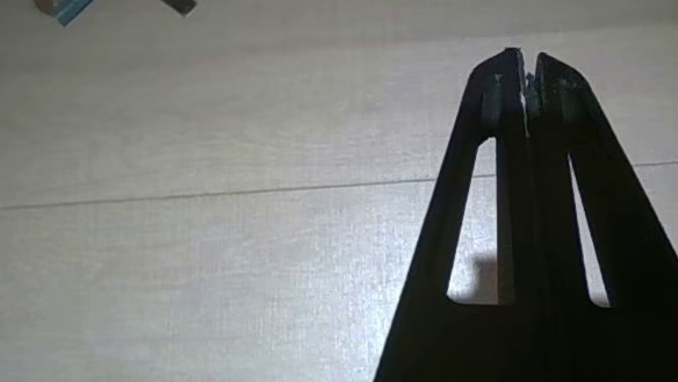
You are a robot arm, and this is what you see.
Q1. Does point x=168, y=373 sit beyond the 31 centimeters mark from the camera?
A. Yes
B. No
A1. A. Yes

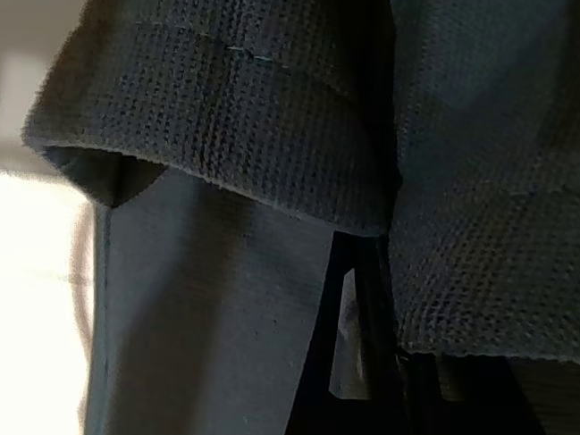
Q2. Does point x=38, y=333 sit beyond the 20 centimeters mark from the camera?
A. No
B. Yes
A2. B. Yes

